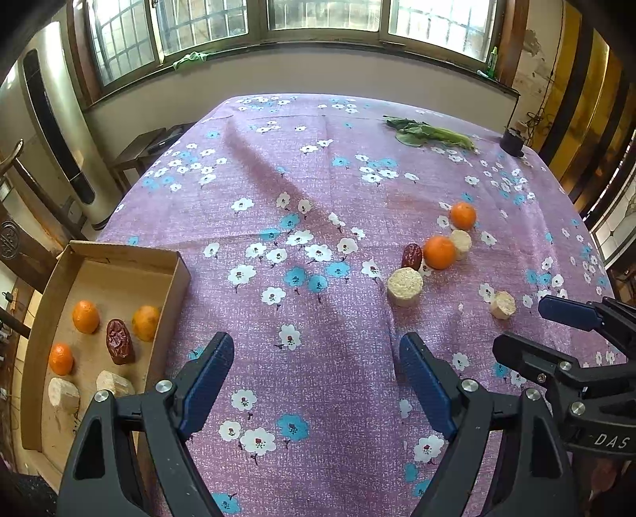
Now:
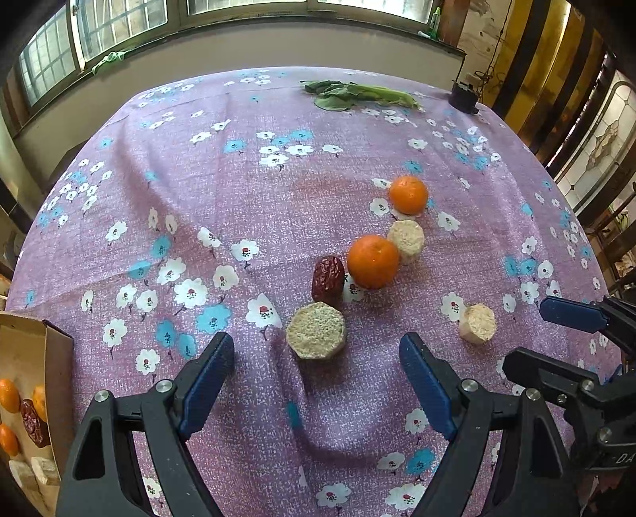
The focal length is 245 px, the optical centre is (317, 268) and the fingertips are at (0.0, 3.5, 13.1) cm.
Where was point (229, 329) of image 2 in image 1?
[350, 276]
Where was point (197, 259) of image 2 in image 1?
[325, 232]
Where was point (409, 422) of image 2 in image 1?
[454, 359]
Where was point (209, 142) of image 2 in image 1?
[318, 154]
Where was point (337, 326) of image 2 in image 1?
[419, 281]
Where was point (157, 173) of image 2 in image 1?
[284, 169]
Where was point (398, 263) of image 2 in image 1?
[454, 256]
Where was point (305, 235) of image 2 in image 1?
[396, 231]
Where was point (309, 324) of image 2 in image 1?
[402, 279]
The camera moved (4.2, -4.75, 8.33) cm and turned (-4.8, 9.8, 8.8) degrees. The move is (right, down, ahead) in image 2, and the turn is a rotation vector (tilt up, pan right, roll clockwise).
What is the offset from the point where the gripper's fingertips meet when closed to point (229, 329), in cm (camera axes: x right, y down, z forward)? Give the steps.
Match in image 1: (350, 276)
Lens distortion: too large to triangulate
Estimated depth: about 13.2 cm
Right of the camera: about -5.1 cm
Down from the camera: about 3.5 cm
From the fingertips = (right, down, depth) - fingertips = (-5.1, 3.5, 13.2) - (0.0, 3.5, 13.1) = (-5.1, 0.0, 0.1) cm
Between the fingers? no
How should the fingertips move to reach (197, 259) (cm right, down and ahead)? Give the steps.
Match in image 1: (325, 232)
Lens distortion: too large to triangulate
Estimated depth: about 15.5 cm
Right of the camera: about -8.3 cm
Down from the camera: about -0.6 cm
From the fingertips = (right, down, depth) - fingertips = (-8.3, -0.6, 15.5) - (0.0, 3.5, 13.1) = (-8.3, -4.1, 2.4) cm
Between the fingers? no
